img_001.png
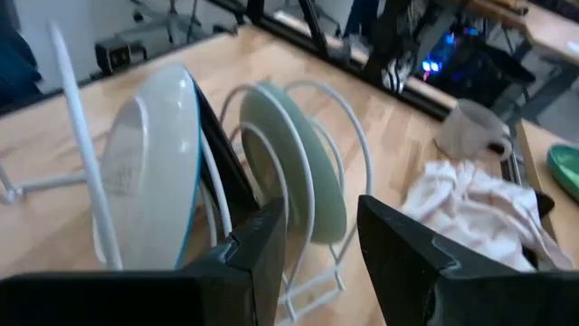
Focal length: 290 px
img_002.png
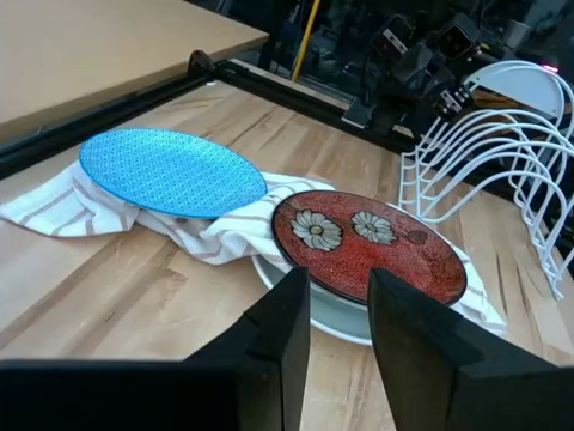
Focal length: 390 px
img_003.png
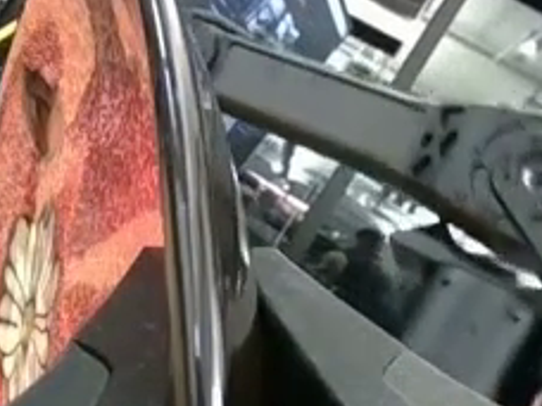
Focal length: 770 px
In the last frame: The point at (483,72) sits 134 inches from the camera.
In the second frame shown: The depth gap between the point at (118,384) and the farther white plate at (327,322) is 13 inches.
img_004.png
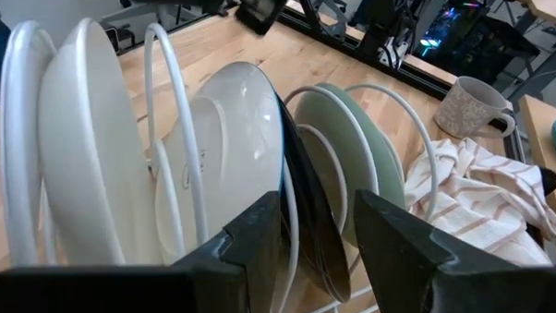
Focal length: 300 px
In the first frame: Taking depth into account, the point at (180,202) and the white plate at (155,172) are 1 inch apart.
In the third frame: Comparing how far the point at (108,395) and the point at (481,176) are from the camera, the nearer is the point at (108,395).
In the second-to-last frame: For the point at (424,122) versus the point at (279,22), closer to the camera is the point at (424,122).
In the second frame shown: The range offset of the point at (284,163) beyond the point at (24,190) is 8 inches.
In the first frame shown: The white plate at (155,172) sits 7 inches from the camera.
